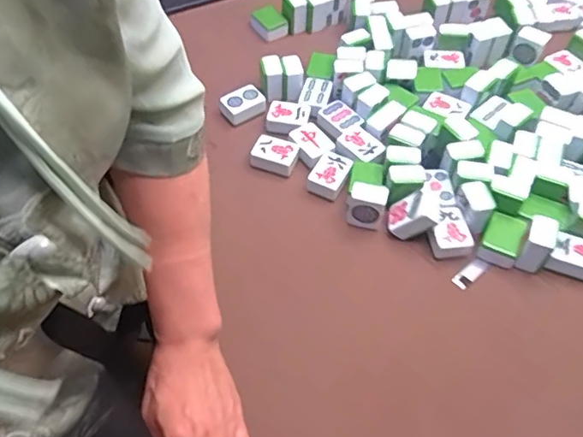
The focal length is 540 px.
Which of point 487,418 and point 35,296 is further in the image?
point 487,418

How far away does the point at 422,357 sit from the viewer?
1.904 ft

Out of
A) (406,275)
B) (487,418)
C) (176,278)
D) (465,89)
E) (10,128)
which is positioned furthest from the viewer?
(465,89)

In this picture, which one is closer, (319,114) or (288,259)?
(288,259)

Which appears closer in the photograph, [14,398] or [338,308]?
[14,398]

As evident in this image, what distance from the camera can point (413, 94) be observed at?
0.721 m

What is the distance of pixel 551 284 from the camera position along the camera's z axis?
1.944 ft

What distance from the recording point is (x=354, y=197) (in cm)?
59.1

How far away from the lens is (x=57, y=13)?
230 mm

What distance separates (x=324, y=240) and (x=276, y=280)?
0.073 metres

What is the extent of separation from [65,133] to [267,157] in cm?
42.8

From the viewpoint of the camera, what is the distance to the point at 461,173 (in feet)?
2.042

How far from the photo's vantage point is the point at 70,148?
0.800 ft

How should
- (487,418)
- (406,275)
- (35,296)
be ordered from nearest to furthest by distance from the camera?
(35,296)
(487,418)
(406,275)

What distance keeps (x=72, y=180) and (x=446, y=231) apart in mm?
450

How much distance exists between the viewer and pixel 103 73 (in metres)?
0.258

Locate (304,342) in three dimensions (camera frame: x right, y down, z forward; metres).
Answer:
(0.013, 0.139, 0.600)

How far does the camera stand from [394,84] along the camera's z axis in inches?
28.64

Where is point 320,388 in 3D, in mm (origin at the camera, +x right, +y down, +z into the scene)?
(30, 184, 580)

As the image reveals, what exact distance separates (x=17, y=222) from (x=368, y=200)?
0.419 meters

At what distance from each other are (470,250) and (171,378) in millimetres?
339

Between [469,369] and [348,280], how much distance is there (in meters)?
0.154

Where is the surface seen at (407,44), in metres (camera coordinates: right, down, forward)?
(0.159, -0.241, 0.758)
